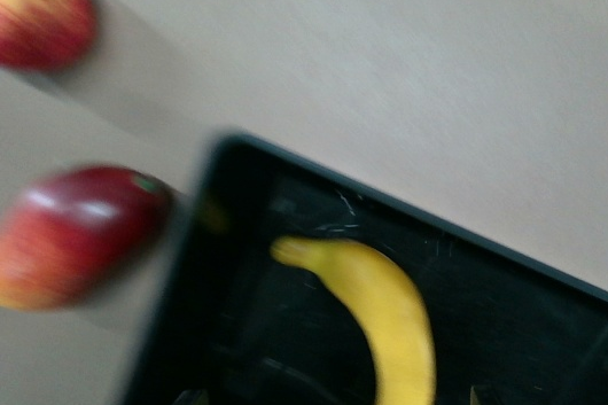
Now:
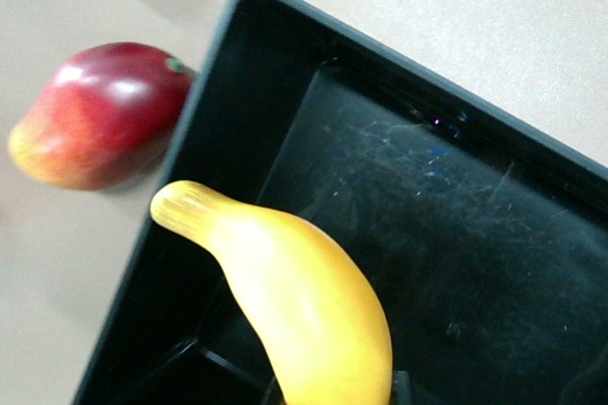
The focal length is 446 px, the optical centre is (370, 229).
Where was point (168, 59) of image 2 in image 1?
[135, 176]
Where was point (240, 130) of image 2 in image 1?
[217, 246]
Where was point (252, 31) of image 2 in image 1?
[228, 164]
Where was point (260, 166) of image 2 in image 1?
[235, 269]
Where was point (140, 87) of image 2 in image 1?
[110, 209]
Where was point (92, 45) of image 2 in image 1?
[54, 165]
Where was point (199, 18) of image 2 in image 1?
[162, 130]
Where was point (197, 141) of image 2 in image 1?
[181, 271]
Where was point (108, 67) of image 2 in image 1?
[77, 193]
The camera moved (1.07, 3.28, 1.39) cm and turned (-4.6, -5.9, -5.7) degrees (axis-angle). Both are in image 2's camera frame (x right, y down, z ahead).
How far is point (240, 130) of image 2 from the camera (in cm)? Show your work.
Same point in image 1: (217, 246)
Lens distortion: small
Without the rotation = (217, 246) rotated by (4.6, 5.9, 5.7) degrees = (267, 198)
Shift in y = 198 - 130 = 68 px
Pixels from centre = 198 - 229 = -31 px
Depth = (focal length * move down - pixels from centre * move ahead) / shift = (446 * 3.28 - (-31) * 1.39) / 68 = (1462.88 - (-43.09)) / 68 = 1505.97 / 68 = 22.1 cm
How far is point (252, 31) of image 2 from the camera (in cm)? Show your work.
Same point in image 1: (228, 164)
Lens distortion: small
Without the rotation = (228, 164) rotated by (4.6, 5.9, 5.7) degrees = (284, 118)
Shift in y = 118 - 31 = 87 px
Pixels from centre = 118 - 229 = -111 px
Depth = (focal length * move down - pixels from centre * move ahead) / shift = (446 * 3.28 - (-111) * 1.39) / 87 = (1462.88 - (-154.29)) / 87 = 1617.17 / 87 = 18.6 cm
